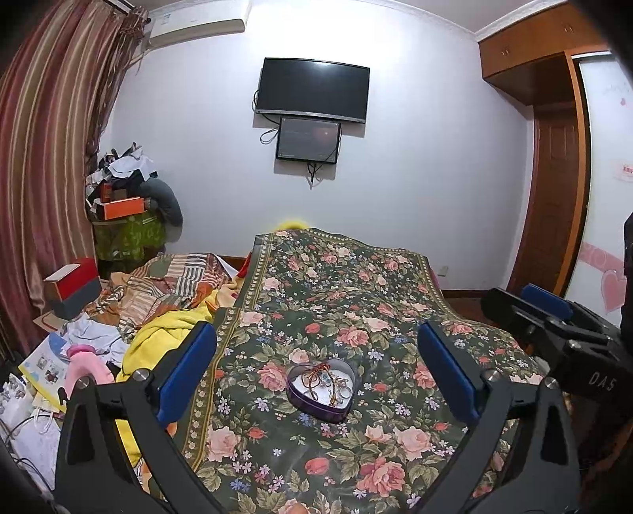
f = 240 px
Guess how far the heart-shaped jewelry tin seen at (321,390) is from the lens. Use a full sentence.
The distance from the camera to the heart-shaped jewelry tin seen at (321,390) is 0.3m.
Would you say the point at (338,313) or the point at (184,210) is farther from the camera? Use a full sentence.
Comparing how far the point at (338,313) and the point at (184,210) are from the camera, the farther is the point at (184,210).
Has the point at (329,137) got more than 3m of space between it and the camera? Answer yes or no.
no
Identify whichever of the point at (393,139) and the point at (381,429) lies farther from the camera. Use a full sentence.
Of the two, the point at (393,139) and the point at (381,429), the farther is the point at (393,139).
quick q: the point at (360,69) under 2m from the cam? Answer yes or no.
yes
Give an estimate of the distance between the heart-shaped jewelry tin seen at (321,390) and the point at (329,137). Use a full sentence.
Taking depth into account, the heart-shaped jewelry tin seen at (321,390) and the point at (329,137) are 1.5m apart.
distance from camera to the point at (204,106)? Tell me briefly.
The point at (204,106) is at a depth of 1.4m.
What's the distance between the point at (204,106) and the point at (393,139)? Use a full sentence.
The real-world distance between the point at (204,106) and the point at (393,139) is approximately 1.4m.
